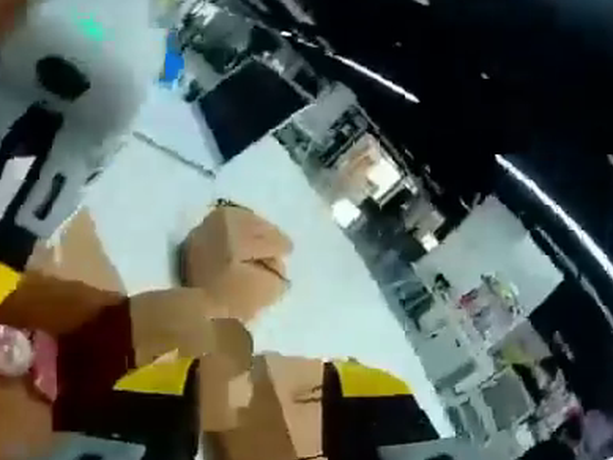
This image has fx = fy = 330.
Q: camera to the spot at (215, 142) distance pls
(Unit: m)
A: roughly 0.388 meters
Q: Looking at this photo, what's the depth of the spot at (159, 170), in m?
A: roughly 0.306 meters
Q: How far into the scene is the spot at (158, 169), counting from the camera, in m?
A: roughly 0.308 meters
Q: Please report the distance between the lens and the spot at (174, 125). (Unit: m)
A: roughly 0.420 meters
Q: Find the distance between the spot at (178, 194) and the camera. (Unit: m)
A: roughly 0.278 meters
Q: Can you tell how far the spot at (355, 418) is from the camera, in m?
A: roughly 0.077 meters
